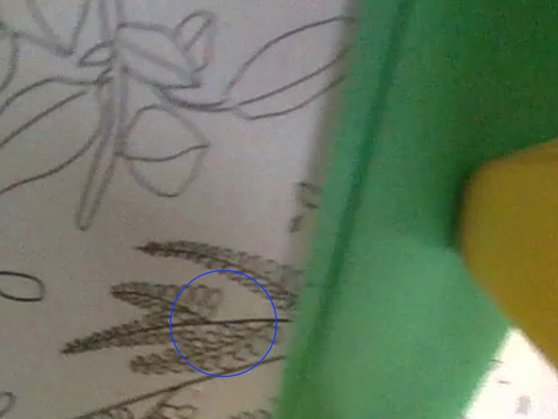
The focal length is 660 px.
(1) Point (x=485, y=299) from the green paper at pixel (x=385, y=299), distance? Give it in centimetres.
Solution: 1.9 centimeters.
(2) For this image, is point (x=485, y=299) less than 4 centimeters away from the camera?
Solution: No.
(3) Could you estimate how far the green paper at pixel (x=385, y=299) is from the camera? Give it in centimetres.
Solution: 9.2 centimeters.
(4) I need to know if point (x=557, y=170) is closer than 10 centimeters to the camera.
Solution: Yes.
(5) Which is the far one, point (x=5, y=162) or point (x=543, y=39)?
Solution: Point (x=543, y=39).
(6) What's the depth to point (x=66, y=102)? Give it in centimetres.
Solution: 7.0 centimeters.
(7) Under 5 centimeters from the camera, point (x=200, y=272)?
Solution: No.
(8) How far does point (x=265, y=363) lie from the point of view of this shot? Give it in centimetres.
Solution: 8.5 centimeters.
